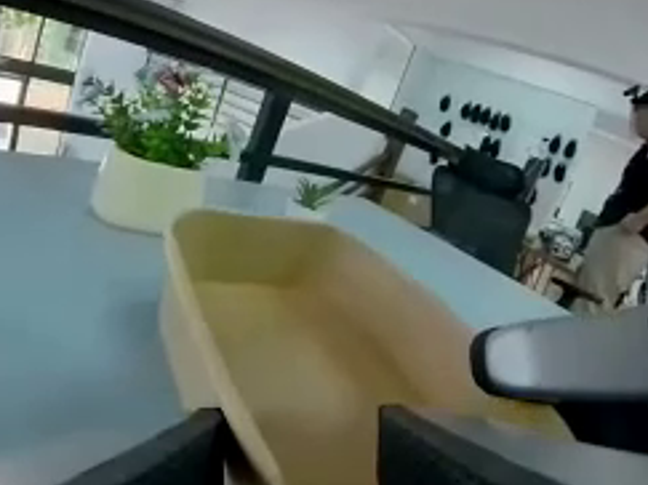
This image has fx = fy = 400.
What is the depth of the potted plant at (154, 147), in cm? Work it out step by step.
Real size: about 12.0 cm
Endpoints: (111, 151), (226, 142)
Size in the image = sqrt((226 - 111)^2 + (151 - 142)^2) = 115 px
Distance = focal length * real size / size in the image = 400 * 12.0 / 115 = 41.7 cm
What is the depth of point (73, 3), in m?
0.520
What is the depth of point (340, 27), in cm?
459.5
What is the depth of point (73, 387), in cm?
20.2
